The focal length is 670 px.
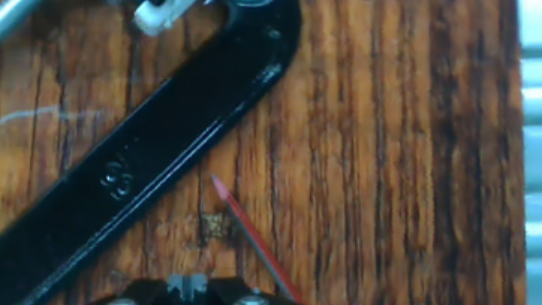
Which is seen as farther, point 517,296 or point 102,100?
point 517,296

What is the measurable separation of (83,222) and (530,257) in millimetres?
267

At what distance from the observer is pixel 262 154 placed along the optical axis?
0.392 meters

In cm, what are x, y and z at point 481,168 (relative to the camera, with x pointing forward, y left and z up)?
(42.0, -12.4, -0.9)

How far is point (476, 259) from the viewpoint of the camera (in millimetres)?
425

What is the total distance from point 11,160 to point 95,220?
0.189 ft

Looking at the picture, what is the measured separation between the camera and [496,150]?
16.60 inches

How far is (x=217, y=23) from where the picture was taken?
37.9 centimetres

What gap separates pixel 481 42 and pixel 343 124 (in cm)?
9.7

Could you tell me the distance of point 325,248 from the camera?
0.405m

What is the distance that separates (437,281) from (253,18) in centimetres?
19.1

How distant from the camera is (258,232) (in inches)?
15.57

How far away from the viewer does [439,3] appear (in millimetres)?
407

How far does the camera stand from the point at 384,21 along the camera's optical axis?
401 mm

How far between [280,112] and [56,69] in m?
0.130

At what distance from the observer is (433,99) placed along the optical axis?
411 millimetres

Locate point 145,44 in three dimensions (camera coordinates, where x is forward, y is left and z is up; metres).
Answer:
(0.373, 0.070, 0.061)

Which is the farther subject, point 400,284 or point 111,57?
point 400,284

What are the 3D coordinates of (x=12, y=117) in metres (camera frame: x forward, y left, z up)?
(0.362, 0.142, 0.019)

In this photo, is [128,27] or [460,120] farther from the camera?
[460,120]

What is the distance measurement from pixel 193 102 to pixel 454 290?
193 millimetres
